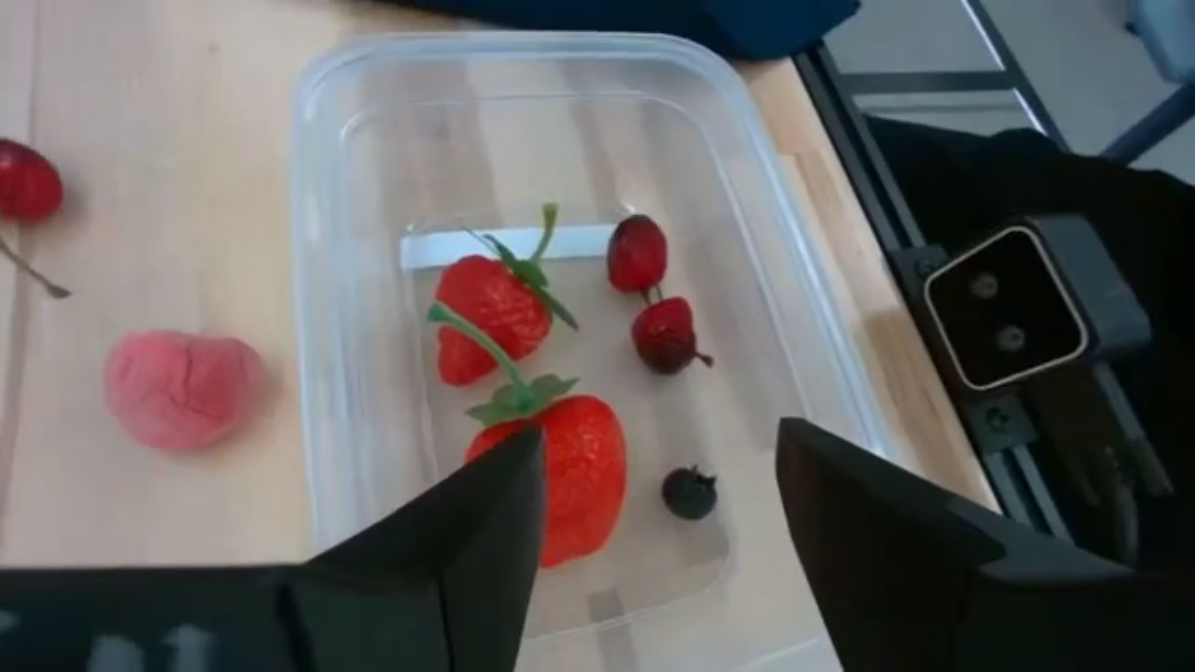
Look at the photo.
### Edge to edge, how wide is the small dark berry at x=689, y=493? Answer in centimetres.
1.5 cm.

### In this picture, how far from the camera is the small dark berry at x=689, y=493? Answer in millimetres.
171 mm.

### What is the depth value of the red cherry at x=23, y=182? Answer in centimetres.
15.9 cm.

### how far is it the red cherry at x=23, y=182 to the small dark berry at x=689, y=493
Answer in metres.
0.198 m.

